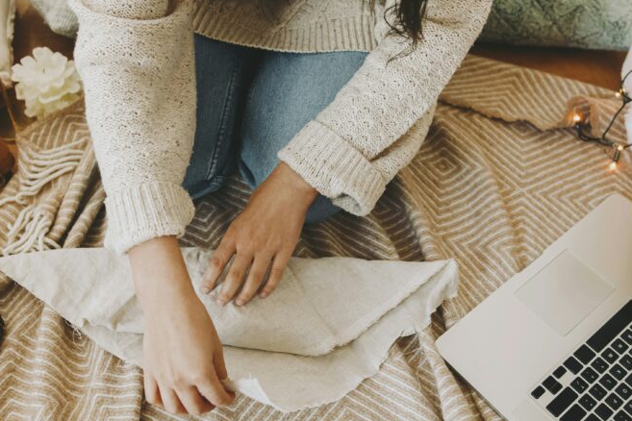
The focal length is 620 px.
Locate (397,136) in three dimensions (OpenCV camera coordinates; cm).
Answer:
(11, -10, 84)

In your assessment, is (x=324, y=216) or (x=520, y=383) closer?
(x=520, y=383)

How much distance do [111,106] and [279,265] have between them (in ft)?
0.93

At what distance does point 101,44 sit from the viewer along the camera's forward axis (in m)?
0.72

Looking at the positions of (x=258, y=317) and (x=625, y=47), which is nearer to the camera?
(x=258, y=317)

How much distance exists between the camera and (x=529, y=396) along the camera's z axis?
771mm

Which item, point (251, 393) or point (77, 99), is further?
point (77, 99)

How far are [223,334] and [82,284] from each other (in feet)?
0.66

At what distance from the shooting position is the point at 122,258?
31.8 inches

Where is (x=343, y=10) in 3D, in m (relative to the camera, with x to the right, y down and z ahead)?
(0.04, -0.29, 0.91)

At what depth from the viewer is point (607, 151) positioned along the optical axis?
43.5 inches

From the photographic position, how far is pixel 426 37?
0.84m

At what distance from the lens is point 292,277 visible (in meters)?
0.83

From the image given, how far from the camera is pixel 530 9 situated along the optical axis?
1.20 meters

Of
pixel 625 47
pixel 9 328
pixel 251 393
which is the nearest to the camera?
pixel 251 393

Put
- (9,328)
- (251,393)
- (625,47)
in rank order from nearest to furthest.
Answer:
(251,393) → (9,328) → (625,47)

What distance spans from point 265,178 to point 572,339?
1.46 feet

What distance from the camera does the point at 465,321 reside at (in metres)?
0.83

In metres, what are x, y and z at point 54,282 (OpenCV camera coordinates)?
(-0.34, 0.09, 0.78)

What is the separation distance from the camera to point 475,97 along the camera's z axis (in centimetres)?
114

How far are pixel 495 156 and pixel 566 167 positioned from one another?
12 centimetres

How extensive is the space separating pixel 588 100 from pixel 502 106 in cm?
14

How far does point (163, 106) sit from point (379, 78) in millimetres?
286
